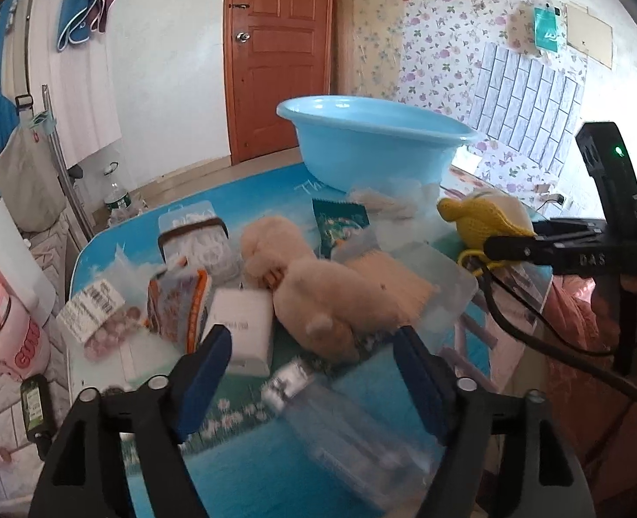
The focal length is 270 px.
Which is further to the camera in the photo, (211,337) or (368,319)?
(368,319)

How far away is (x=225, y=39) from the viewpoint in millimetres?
1108

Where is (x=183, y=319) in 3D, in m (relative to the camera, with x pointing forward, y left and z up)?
(0.131, 0.074, -0.033)

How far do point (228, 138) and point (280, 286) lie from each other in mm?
1715

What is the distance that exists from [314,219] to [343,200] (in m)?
0.05

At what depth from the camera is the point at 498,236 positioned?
0.17 metres

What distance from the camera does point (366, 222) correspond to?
246 millimetres

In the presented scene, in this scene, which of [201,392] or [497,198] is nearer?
[201,392]

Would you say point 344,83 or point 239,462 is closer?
point 239,462

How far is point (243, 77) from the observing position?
4.448 ft

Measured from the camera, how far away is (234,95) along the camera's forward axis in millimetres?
1398

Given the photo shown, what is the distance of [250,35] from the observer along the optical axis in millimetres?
1182

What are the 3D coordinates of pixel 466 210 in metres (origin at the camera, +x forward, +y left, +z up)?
(0.181, -0.113, 0.037)

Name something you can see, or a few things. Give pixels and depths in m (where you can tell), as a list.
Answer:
- green packet [340, 224]: 0.232 m
- beige plush toy [310, 288]: 0.134 m
- basin [374, 145]: 0.222 m
- white box [239, 327]: 0.135 m
- pink bottle [9, 332]

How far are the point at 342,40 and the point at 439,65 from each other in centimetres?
77.9

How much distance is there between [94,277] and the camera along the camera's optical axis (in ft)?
0.62

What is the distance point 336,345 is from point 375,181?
18.5 cm

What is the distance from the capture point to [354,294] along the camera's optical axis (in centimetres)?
13.3
